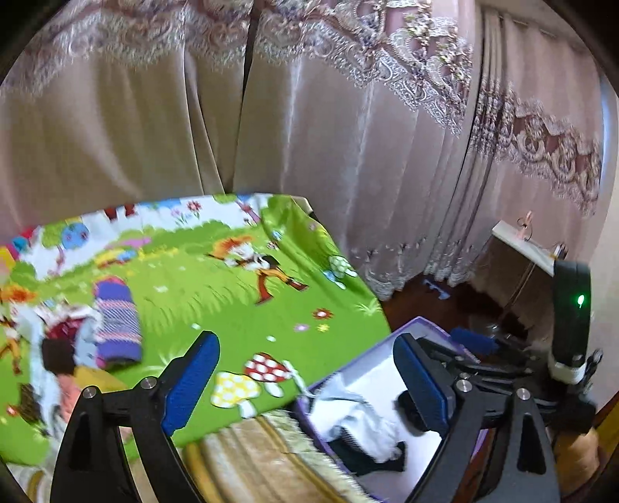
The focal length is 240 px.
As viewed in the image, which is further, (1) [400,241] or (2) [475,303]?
(2) [475,303]

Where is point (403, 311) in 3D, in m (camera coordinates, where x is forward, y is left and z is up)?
(1.413, -0.625, -0.282)

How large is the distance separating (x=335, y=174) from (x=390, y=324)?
3.081 ft

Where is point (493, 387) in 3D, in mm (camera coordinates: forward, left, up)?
(97, -114, -73)

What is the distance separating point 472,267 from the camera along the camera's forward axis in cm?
154.3

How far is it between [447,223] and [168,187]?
1.671 m

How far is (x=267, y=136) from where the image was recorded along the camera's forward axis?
61.2 cm

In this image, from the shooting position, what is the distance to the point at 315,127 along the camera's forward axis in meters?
0.625

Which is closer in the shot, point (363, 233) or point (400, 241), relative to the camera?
point (363, 233)

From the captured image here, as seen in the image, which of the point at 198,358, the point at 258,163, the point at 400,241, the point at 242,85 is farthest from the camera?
the point at 400,241

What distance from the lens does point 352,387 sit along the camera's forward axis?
0.406 metres

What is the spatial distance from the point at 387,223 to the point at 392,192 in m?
0.139

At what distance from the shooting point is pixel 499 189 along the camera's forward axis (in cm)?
117.1

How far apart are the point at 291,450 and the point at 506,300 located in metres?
2.025

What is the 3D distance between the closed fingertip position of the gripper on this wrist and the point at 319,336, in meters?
0.252

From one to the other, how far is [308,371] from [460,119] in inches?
52.72

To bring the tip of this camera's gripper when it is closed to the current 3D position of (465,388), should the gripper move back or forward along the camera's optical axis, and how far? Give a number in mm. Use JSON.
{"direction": "back", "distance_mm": 65}

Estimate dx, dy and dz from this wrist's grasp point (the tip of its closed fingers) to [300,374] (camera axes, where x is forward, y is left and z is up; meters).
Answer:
(0.176, 0.007, -0.112)

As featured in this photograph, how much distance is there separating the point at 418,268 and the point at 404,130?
108.9cm

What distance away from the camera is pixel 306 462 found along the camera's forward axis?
0.167 m

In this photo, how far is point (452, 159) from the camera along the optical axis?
40.62 inches

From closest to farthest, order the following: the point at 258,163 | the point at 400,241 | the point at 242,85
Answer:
the point at 242,85 < the point at 258,163 < the point at 400,241

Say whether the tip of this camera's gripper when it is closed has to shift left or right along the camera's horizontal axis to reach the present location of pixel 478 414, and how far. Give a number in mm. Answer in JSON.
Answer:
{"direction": "right", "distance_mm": 57}

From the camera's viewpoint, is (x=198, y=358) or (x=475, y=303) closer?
(x=198, y=358)

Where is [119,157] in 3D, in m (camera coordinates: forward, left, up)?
(0.426, 0.475, 0.282)

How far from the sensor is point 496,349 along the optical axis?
16.6 centimetres

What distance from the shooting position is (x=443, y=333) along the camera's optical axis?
1.302 feet
